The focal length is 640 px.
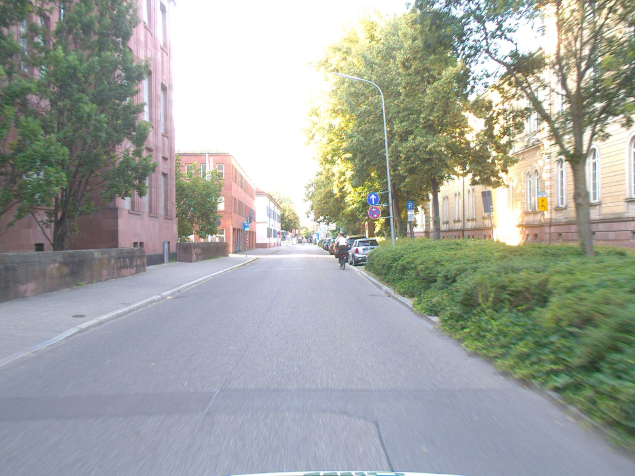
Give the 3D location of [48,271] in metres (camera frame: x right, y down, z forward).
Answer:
(-6.94, 0.83, 16.58)

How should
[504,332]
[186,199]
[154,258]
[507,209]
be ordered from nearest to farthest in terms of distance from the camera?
[504,332], [154,258], [186,199], [507,209]

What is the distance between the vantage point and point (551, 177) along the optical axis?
156 feet

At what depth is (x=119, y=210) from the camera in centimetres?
2607

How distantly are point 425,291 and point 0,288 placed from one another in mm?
9707

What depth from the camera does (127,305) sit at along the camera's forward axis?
15.1 m

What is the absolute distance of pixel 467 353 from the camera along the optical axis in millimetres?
8671

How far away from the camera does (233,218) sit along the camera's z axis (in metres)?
63.4

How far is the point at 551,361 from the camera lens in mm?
6565

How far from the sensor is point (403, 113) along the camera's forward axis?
33.7m

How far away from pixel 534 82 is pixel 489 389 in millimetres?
10600

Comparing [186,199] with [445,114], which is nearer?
[445,114]

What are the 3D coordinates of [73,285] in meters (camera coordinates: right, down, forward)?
(-6.98, 1.31, 18.38)

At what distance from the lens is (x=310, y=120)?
56036 millimetres

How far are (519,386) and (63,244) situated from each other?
57.9 ft

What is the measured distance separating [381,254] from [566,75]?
12.3m

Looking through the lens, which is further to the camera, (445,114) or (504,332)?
(445,114)

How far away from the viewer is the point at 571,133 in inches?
506

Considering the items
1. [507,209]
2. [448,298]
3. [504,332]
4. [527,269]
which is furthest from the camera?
[507,209]

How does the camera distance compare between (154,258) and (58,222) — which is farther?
(154,258)

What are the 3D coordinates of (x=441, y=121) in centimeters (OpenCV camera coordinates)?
(686, -617, 3540)

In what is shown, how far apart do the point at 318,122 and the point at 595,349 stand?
49.1 meters

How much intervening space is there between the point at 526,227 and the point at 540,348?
164 feet
